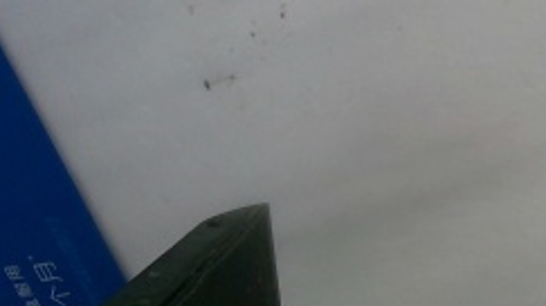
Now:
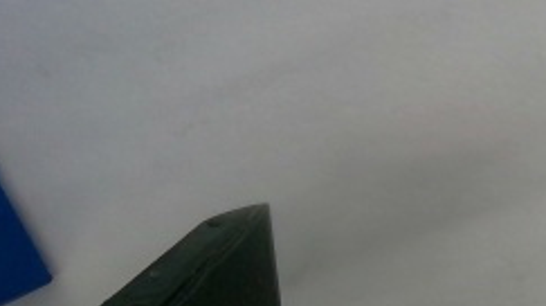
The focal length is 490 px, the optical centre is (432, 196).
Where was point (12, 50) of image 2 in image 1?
[140, 181]
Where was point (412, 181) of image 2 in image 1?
[476, 285]
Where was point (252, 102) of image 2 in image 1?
[337, 220]
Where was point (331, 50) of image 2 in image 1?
[406, 174]
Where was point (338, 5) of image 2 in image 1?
[412, 135]
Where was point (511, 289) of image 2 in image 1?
out of view
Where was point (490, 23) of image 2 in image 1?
out of view
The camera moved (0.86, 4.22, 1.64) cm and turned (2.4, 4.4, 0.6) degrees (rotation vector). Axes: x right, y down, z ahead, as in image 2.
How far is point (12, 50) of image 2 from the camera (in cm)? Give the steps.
Match in image 1: (140, 181)
Lens distortion: small
Without the rotation = (140, 181) rotated by (-2.4, -4.4, -0.6) degrees = (87, 205)
Disparity in y = 205 − 50 = 155 px
Pixels from centre = 205 − 196 = 9 px
Depth = (focal length × move down − pixels from centre × move ahead) / disparity = (490 × 4.22 − 9 × 1.64) / 155 = (2067.8 − 14.76) / 155 = 2053.04 / 155 = 13.2 cm
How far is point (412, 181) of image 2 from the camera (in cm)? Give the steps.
Match in image 1: (476, 285)
Lens distortion: small
Without the rotation = (476, 285) rotated by (-2.4, -4.4, -0.6) degrees = (440, 306)
Disparity in y = 306 − 181 = 125 px
Pixels from centre = 306 − 196 = 110 px
Depth = (focal length × move down − pixels from centre × move ahead) / disparity = (490 × 4.22 − 110 × 1.64) / 125 = (2067.8 − 180.4) / 125 = 1887.4 / 125 = 15.1 cm
